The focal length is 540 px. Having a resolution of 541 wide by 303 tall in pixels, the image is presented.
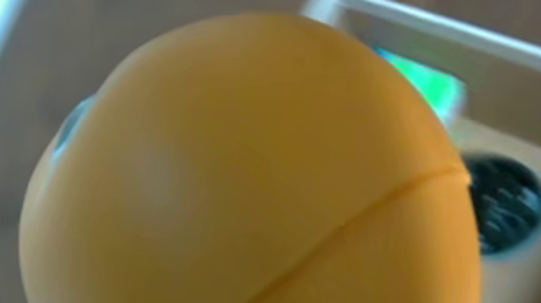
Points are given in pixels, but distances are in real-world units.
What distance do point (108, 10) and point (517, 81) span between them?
1.059 feet

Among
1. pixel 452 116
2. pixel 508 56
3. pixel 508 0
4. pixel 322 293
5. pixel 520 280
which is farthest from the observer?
pixel 508 0

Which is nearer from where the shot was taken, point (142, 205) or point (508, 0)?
point (142, 205)

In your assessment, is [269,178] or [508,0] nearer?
[269,178]

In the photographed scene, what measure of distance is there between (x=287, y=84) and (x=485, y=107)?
22.4 centimetres

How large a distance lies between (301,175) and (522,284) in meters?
0.25

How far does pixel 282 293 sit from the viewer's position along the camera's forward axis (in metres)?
0.06

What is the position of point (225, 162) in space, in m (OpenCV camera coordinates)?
(-0.006, 0.001, 0.067)

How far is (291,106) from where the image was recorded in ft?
0.23

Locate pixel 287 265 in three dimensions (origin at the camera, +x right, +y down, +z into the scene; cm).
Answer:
(0.2, 1.4, 6.3)

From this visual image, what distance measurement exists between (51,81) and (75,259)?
15.89 inches

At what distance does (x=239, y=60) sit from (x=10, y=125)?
16.59 inches

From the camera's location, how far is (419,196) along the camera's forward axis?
70mm

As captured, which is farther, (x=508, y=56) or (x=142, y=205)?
(x=508, y=56)

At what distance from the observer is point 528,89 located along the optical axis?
9.06 inches

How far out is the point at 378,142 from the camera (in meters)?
0.07

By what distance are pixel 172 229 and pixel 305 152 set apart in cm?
1.9

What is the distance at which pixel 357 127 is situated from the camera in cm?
7.1

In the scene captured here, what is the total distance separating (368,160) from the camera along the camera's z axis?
0.07 metres

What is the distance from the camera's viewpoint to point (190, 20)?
40.4 cm

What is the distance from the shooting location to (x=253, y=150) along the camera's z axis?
0.07m

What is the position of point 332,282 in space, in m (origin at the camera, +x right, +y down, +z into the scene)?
(0.007, 0.016, 0.064)

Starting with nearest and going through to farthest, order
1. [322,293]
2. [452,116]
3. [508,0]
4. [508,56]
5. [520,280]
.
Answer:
[322,293], [508,56], [520,280], [452,116], [508,0]
